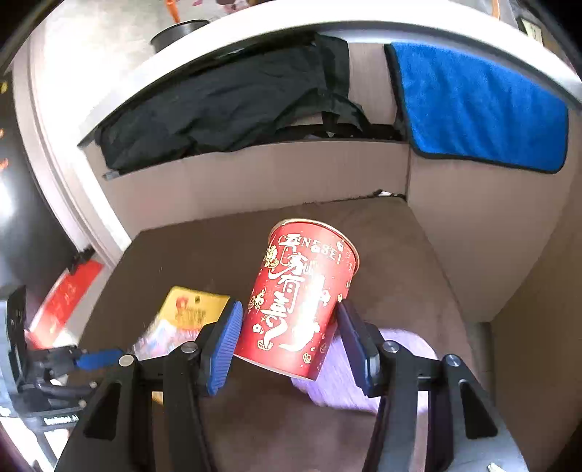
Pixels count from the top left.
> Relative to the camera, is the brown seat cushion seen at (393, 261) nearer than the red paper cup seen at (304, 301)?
No
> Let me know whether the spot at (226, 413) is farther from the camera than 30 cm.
No
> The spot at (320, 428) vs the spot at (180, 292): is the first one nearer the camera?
Yes
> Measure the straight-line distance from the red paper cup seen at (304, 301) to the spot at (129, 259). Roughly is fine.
38 cm
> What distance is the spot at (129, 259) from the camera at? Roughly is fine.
34 cm
